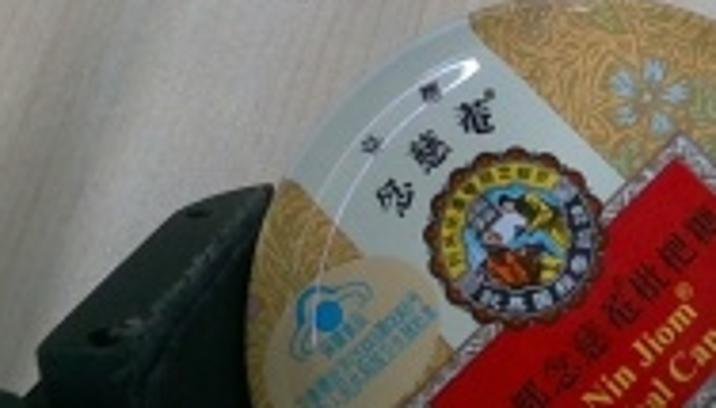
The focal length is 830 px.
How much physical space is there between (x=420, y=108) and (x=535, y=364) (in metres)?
0.028

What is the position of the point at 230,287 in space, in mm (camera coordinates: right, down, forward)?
(-11, 8, 81)

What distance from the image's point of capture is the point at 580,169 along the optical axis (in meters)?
0.073

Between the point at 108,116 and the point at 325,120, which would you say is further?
the point at 108,116

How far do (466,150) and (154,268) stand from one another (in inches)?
1.17

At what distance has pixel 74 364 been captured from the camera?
6.7 centimetres

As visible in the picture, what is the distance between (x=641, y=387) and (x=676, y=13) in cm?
3.7

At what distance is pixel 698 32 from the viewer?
73mm

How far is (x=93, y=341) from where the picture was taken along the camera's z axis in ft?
0.227

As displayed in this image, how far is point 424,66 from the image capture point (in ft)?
0.254

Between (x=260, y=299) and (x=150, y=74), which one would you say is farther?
(x=150, y=74)

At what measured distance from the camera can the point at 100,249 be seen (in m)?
0.116

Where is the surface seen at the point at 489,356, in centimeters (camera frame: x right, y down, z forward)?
(1.3, 1.5, 8.2)

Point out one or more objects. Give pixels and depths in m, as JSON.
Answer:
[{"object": "round gold metal candy tin", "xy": [592, 333], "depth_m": 0.080}]

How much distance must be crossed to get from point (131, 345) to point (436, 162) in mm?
29

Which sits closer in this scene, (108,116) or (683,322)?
(683,322)

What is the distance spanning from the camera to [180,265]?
7.8 cm

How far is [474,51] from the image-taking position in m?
0.077
